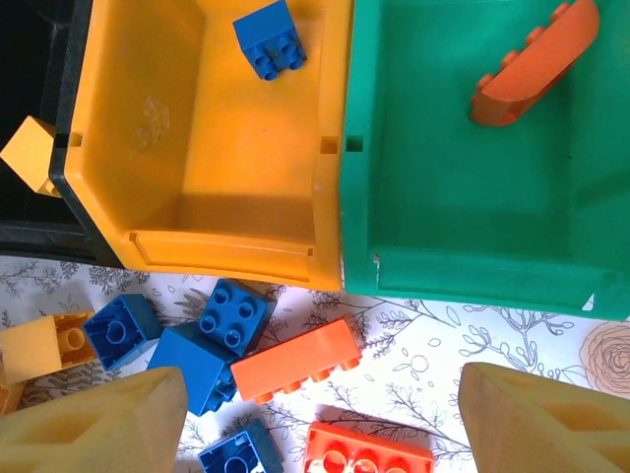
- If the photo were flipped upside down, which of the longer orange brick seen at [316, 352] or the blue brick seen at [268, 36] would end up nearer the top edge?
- The longer orange brick.
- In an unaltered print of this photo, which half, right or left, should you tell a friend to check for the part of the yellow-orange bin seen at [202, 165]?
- Left.
